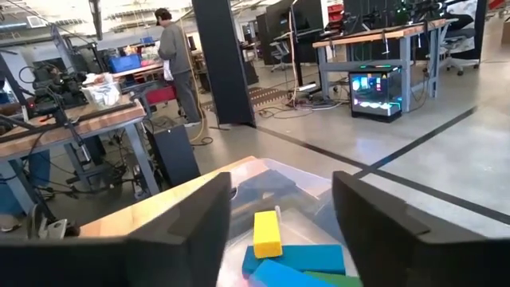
Which way should the end effector shift to line up with the blue block @ (317, 258), left or right? Answer in a sentence. Answer: It's right for the blue block @ (317, 258).
Still short of the yellow block @ (266, 229) after the jaws advance 5.7cm straight ahead? (Y/N) Answer: Y
In the gripper's frame, where vertically is the blue block @ (317, 258) compared with the gripper's line of pointing in cm? Tell me briefly. Answer: Target offset 11.6cm down.
How far is the blue block @ (317, 258) in front of your fingers, counting only the gripper's forward direction in cm? Tell me briefly. Answer: 7.8cm forward.
